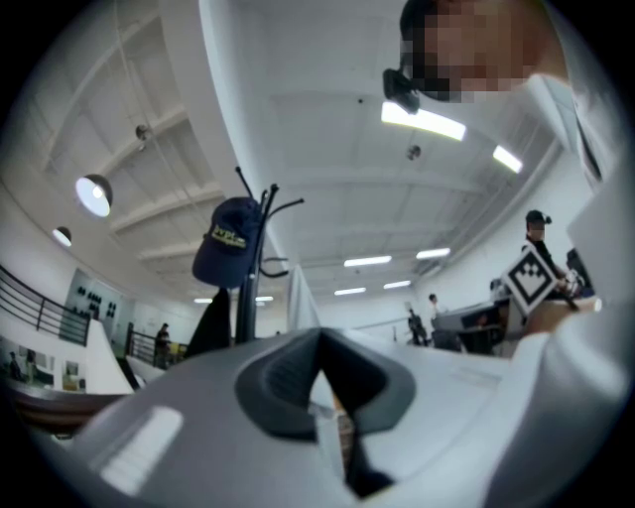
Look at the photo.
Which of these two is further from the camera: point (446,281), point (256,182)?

point (446,281)

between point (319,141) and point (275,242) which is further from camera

point (319,141)

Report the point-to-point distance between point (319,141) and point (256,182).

1.49 metres

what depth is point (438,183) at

2.70 metres

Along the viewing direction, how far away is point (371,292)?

6.42 metres

